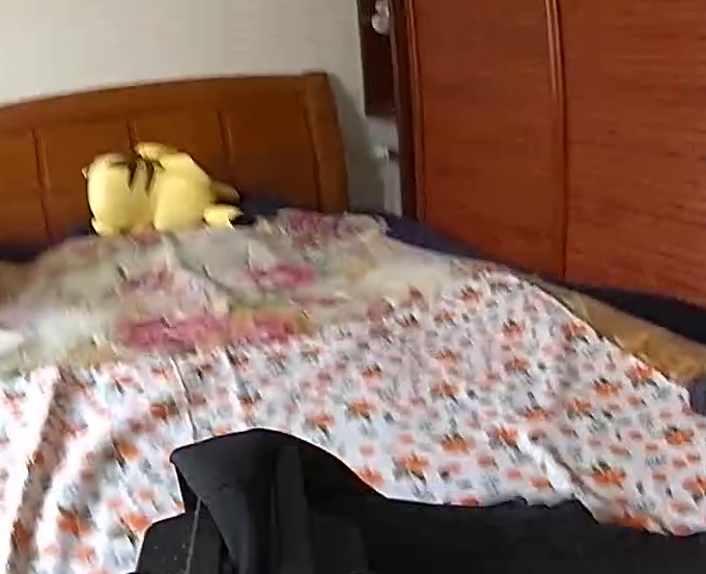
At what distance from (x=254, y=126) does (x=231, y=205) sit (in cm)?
36.2

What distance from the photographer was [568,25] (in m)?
1.28

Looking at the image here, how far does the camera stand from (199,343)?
3.829 feet

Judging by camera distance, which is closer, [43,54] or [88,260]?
[88,260]

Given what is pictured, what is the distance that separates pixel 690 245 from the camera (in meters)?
1.11

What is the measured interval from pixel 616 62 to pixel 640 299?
1.574ft

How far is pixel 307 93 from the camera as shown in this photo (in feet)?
7.46

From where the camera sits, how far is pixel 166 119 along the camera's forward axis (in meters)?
2.07

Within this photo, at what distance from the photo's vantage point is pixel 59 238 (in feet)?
6.33

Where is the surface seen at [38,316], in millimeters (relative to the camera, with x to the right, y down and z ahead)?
(-719, 64, 1342)

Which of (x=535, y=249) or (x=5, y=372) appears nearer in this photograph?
(x=5, y=372)

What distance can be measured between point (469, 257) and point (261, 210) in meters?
0.77

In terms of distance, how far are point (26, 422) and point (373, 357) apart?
1.866 feet

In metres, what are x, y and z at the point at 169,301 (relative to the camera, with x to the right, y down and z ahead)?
(-0.413, 0.032, 1.400)

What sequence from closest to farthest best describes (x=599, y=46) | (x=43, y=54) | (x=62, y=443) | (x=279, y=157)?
1. (x=62, y=443)
2. (x=599, y=46)
3. (x=43, y=54)
4. (x=279, y=157)

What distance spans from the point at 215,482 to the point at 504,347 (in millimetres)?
999

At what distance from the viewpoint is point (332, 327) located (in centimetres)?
121.2

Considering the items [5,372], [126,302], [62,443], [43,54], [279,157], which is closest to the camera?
[62,443]

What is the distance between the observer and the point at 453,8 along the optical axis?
1670 millimetres

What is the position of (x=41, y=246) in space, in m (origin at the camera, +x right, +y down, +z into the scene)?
(-0.919, -0.127, 1.736)

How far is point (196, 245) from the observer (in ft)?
5.68

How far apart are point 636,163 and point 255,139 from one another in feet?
4.58
